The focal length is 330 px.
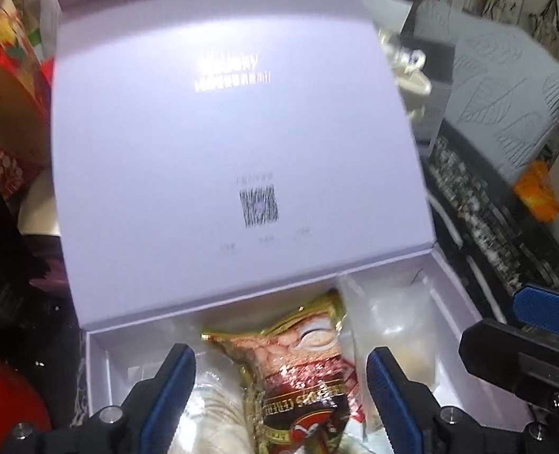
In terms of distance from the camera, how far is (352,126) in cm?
19.1

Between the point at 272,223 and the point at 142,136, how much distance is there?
0.09 metres

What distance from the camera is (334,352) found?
15.2 centimetres

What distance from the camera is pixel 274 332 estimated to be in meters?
0.17

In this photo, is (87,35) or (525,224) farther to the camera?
(525,224)

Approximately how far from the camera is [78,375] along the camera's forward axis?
0.602 feet

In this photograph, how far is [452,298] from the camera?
0.18 meters

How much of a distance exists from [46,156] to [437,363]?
1.042 feet

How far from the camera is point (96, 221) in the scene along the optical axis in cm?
15.5

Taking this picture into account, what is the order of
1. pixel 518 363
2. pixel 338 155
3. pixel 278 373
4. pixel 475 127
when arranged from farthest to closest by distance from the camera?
pixel 475 127 → pixel 338 155 → pixel 278 373 → pixel 518 363

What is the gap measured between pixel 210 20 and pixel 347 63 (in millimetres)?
94

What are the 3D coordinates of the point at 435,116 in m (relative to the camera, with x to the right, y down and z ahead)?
(0.183, -0.135, 0.340)

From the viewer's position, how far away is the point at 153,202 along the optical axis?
0.16 m

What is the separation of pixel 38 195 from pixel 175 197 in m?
0.13

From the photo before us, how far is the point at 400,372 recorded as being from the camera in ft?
0.30

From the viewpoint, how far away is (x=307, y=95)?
18.7cm

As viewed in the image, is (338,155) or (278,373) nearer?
(278,373)

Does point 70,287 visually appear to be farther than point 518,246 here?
No

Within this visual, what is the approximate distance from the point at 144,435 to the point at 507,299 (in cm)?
30.5

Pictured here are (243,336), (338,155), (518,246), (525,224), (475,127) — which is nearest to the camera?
(243,336)

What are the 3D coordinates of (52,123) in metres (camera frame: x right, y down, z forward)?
(-0.134, -0.066, 0.153)

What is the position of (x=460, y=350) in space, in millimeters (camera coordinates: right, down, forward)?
(60, 39, 90)

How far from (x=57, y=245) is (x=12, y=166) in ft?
0.39
